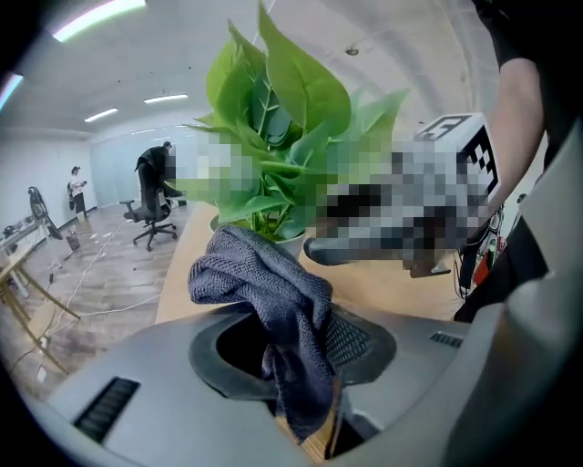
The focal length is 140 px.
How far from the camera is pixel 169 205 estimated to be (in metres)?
1.420
